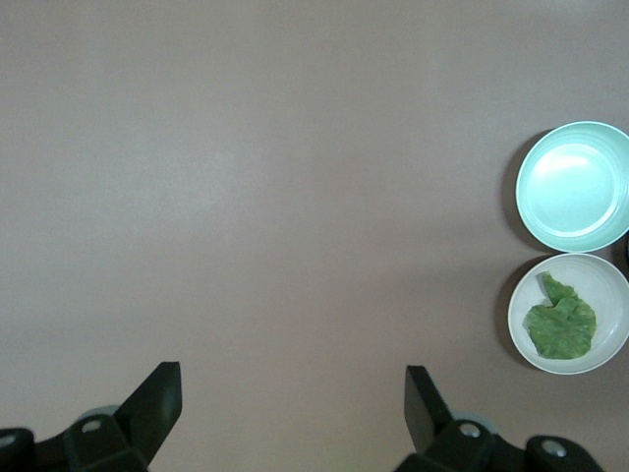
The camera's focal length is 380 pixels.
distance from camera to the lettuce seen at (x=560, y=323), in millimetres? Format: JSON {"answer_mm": 612}
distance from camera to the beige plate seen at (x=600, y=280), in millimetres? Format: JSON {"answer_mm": 605}
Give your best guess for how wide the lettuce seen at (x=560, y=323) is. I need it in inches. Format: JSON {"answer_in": 4.4}
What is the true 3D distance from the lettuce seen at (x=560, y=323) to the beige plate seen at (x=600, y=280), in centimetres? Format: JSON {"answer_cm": 9.1}
